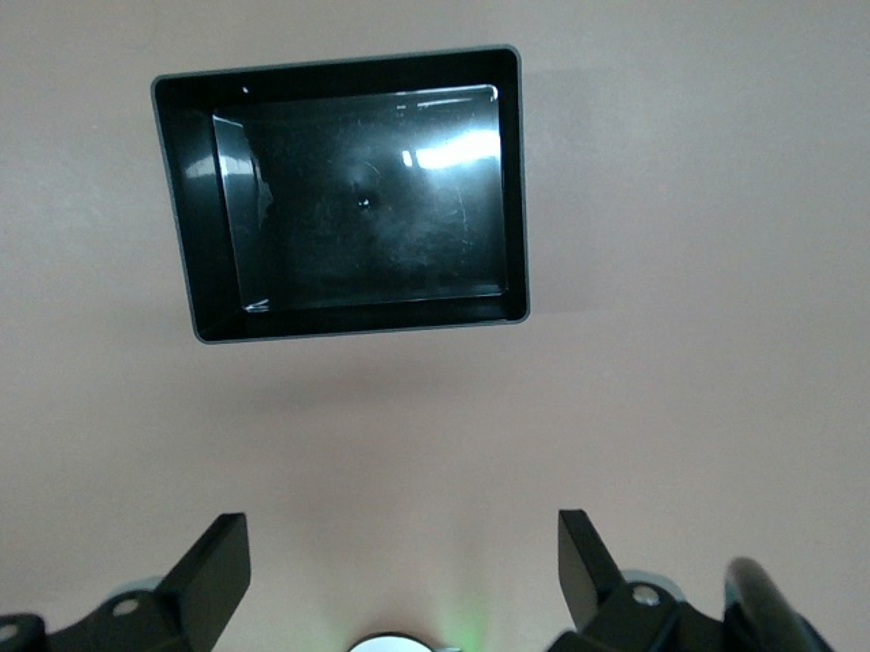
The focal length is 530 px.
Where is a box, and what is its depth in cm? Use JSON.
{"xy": [339, 68], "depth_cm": 47.1}
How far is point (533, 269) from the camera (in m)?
0.580
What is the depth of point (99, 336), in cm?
61.6
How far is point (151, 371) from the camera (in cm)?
62.4
